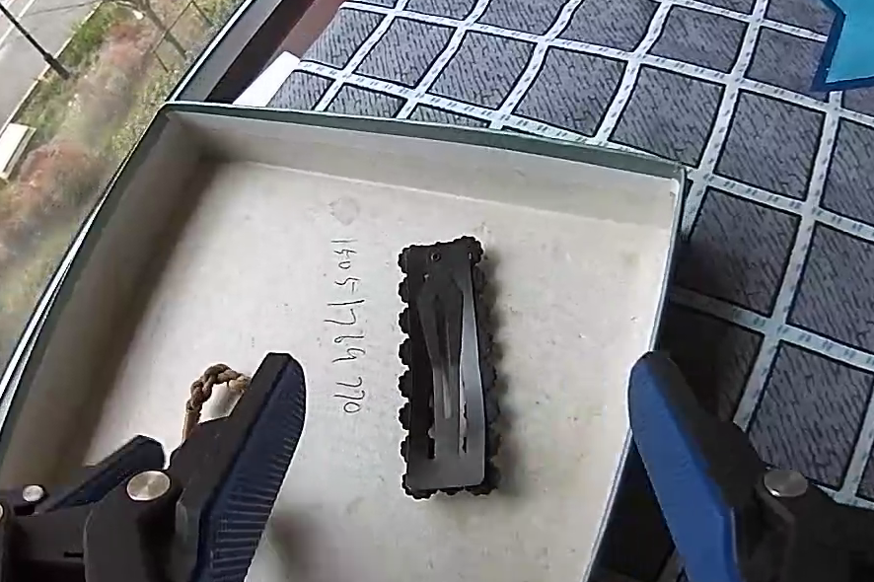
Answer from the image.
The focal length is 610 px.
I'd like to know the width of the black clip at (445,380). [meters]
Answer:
approx. 0.027m
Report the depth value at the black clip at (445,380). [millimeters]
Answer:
approx. 171mm
